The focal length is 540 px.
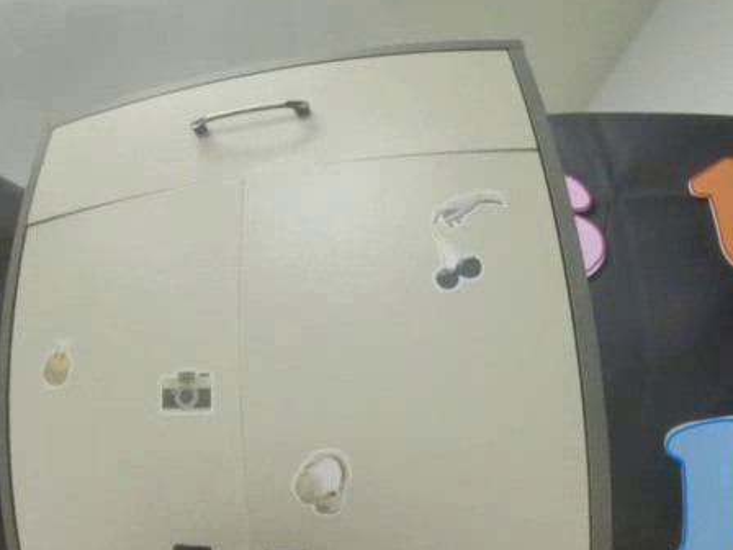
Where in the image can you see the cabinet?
(298, 455)

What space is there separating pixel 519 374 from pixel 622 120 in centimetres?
92.2

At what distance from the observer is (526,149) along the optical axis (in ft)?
1.295

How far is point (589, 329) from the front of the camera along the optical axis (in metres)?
0.341

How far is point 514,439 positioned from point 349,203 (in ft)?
0.743

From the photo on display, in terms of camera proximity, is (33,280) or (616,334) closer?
(33,280)

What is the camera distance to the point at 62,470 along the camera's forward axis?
1.147ft

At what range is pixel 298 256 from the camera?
388 millimetres

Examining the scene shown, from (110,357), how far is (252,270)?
0.140m

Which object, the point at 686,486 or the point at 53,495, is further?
the point at 686,486

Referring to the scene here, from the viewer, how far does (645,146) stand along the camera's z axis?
3.092 ft

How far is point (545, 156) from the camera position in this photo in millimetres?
392

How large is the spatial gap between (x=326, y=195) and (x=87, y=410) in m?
0.269

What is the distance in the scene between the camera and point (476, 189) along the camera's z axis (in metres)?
0.389

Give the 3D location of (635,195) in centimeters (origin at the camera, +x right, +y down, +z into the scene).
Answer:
(49.7, -18.9, 89.4)

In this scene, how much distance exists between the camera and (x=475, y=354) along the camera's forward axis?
34.4 centimetres

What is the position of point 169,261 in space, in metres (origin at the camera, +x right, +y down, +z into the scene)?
(-0.157, -0.017, 0.402)
